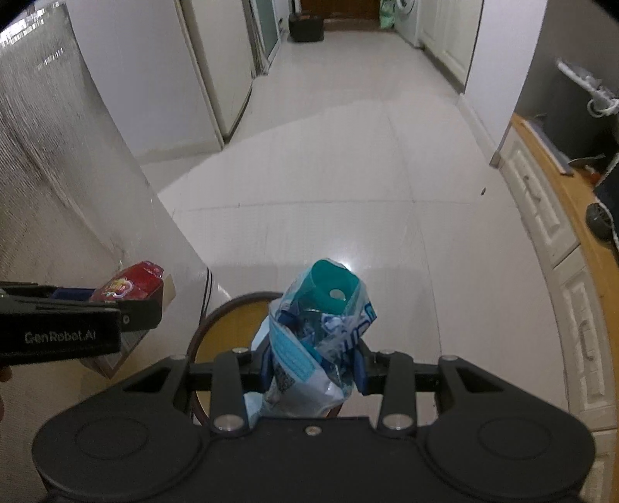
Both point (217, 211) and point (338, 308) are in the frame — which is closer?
point (338, 308)

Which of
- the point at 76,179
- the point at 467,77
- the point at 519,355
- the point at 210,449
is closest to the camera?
the point at 210,449

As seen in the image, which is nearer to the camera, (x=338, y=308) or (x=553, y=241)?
(x=338, y=308)

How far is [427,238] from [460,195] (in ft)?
0.791

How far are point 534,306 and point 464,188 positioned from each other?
467mm

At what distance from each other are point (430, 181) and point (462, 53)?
2.806 ft

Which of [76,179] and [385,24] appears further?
[385,24]

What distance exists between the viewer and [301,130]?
1071 mm

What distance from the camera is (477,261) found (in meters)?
0.751

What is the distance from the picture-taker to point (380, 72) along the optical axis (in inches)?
53.02

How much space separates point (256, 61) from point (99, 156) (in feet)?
4.717

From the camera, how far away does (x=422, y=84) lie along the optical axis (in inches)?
50.10

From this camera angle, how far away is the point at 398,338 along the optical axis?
66.9 cm

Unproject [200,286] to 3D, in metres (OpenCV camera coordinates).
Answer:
(-0.298, 0.045, 0.700)

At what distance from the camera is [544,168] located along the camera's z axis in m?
0.630

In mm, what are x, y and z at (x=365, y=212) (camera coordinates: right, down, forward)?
(147, -169, 851)

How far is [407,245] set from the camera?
2.588ft

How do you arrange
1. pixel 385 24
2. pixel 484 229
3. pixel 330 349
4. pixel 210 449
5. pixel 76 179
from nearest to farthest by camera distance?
1. pixel 210 449
2. pixel 330 349
3. pixel 76 179
4. pixel 484 229
5. pixel 385 24

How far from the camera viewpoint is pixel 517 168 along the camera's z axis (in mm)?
788

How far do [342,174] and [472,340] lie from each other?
65.7 centimetres

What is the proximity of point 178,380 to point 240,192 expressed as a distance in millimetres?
923

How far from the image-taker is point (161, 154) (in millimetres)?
1030

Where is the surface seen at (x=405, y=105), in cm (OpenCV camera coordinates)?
(41.8, -76.6, 115.2)
